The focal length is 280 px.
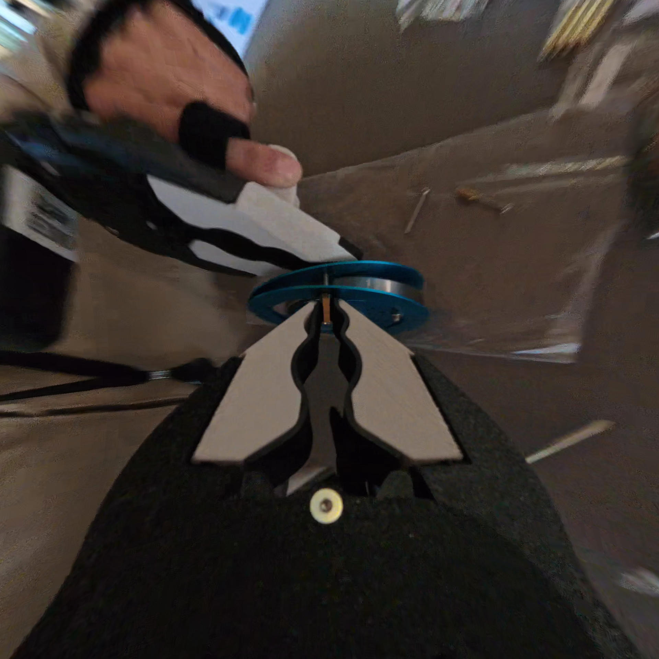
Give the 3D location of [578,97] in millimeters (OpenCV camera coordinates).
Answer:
(163, -152, 181)

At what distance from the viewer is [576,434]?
0.519 ft

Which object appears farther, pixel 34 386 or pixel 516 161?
pixel 34 386

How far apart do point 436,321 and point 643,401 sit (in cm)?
11.5

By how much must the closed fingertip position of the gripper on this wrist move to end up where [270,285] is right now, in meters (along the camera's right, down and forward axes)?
(-0.032, -0.009, 0.002)

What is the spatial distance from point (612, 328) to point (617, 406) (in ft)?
0.142

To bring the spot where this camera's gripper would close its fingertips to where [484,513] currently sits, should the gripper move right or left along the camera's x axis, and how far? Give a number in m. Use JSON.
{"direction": "right", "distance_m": 0.031}

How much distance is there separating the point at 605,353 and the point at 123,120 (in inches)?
10.32

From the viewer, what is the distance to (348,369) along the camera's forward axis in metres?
0.103

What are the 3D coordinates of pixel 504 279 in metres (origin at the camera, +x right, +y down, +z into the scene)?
(0.121, -0.034, 0.191)

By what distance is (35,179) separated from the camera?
13.5cm

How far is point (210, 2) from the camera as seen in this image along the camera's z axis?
0.523m

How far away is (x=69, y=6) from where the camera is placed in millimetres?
158

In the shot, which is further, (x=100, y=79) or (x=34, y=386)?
(x=34, y=386)

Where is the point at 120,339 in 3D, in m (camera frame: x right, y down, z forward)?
(-0.212, 0.011, 0.281)

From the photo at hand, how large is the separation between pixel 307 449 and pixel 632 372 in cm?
18.6

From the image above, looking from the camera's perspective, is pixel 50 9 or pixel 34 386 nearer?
pixel 50 9

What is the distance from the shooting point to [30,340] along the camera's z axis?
0.127m

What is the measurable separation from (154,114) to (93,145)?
0.101ft

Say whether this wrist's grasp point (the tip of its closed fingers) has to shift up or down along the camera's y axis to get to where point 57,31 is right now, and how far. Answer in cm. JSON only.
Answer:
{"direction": "up", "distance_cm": 14.6}

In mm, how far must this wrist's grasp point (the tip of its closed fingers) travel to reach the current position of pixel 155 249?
117

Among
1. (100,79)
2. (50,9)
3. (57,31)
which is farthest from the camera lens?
(50,9)

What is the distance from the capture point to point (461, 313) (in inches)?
8.01

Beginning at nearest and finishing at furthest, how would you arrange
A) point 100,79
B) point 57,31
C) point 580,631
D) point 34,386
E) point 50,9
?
point 580,631, point 100,79, point 57,31, point 50,9, point 34,386

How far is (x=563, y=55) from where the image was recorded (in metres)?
0.192

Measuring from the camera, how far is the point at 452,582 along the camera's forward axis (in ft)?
0.139
